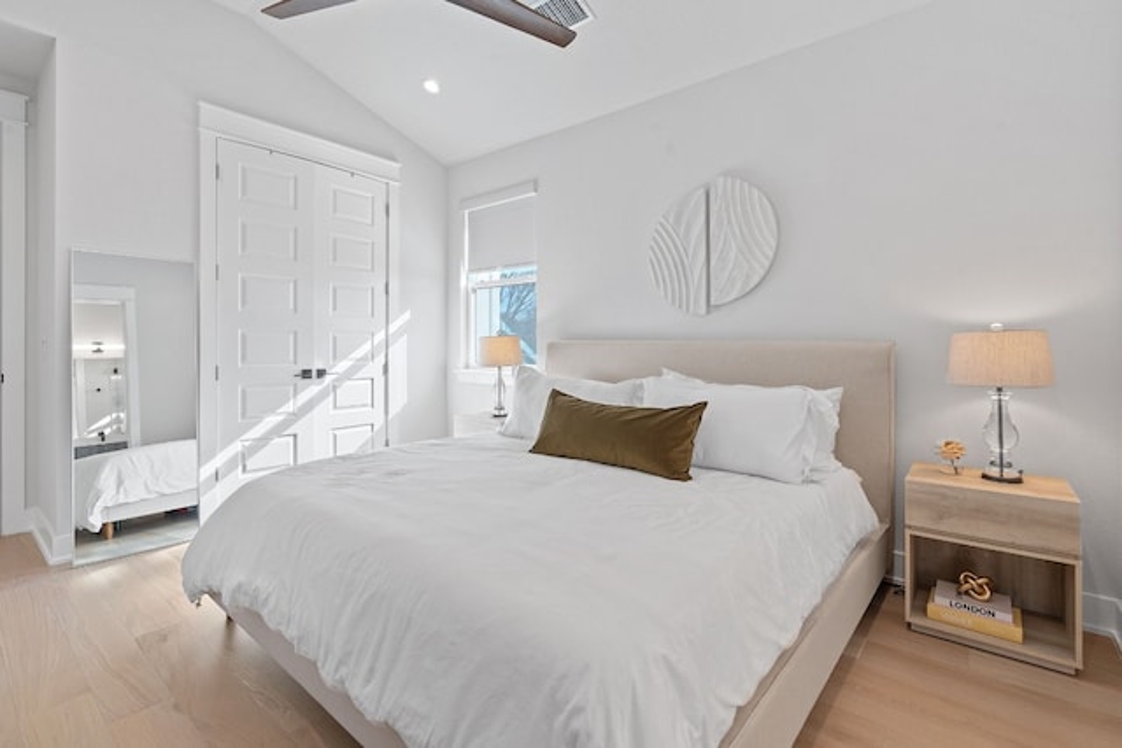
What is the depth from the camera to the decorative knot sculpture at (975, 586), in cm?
224.8
